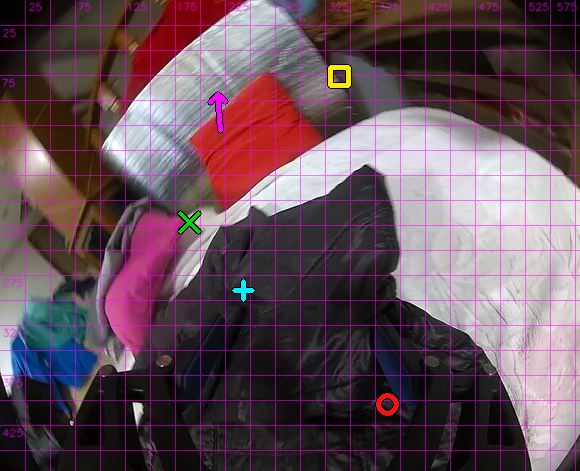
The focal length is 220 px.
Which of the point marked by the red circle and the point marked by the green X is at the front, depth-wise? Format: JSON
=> {"value": "point marked by the red circle"}
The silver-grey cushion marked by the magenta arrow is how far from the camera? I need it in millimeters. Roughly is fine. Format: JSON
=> {"value_mm": 649}
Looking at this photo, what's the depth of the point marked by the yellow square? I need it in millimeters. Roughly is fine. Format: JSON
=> {"value_mm": 641}
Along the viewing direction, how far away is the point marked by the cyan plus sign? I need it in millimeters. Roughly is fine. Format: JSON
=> {"value_mm": 291}
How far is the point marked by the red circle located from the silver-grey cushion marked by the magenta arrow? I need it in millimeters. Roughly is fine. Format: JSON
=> {"value_mm": 958}
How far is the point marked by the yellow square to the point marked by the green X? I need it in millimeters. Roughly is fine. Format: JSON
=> {"value_mm": 765}
